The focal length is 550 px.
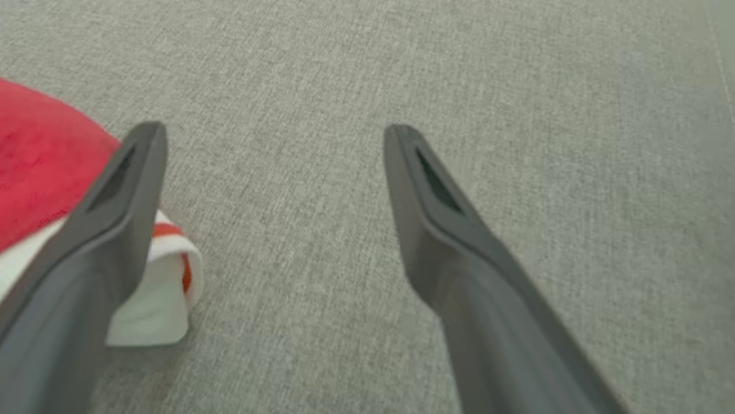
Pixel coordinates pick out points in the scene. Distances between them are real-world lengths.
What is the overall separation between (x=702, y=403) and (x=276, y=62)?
0.587 feet

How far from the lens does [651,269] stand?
20.2 cm

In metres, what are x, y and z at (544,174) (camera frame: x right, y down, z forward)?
(0.063, -0.013, 0.212)

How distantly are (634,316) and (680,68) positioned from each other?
12.9 cm

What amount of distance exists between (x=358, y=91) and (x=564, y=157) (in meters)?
0.080

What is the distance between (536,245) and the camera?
0.638ft

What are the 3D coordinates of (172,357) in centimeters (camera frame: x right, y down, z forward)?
(-5.4, 4.2, 15.3)

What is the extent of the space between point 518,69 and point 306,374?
0.155 metres

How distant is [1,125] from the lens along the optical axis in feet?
0.312

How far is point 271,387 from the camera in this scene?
0.154 m

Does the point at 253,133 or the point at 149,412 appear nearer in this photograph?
the point at 149,412

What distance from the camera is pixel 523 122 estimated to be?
0.223 meters

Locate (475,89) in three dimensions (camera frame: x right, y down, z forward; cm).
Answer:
(4.4, -4.8, 22.9)

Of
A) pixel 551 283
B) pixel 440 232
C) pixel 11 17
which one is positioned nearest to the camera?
pixel 440 232

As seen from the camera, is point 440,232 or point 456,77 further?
point 456,77

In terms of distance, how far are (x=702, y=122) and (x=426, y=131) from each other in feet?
0.385

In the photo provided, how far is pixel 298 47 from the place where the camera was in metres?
0.230

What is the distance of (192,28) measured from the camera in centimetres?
23.1

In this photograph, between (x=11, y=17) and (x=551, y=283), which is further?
(x=11, y=17)

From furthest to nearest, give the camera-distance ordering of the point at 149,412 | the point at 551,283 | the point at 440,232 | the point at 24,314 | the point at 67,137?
1. the point at 551,283
2. the point at 149,412
3. the point at 67,137
4. the point at 440,232
5. the point at 24,314

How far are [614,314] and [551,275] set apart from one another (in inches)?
0.80

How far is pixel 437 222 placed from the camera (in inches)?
3.45

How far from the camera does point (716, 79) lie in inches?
10.19
